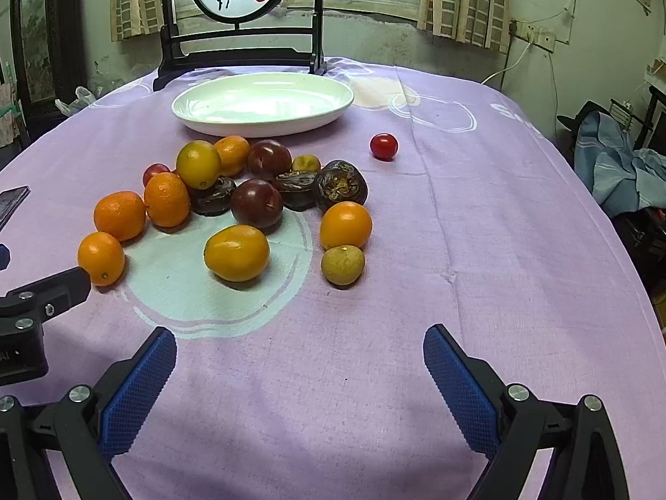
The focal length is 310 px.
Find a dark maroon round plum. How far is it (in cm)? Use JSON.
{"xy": [256, 204], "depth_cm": 21.9}
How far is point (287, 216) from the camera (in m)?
0.25
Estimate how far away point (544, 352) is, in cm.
15.0
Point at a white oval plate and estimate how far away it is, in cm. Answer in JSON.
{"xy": [254, 105], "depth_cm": 43.2}
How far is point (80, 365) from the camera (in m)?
0.15
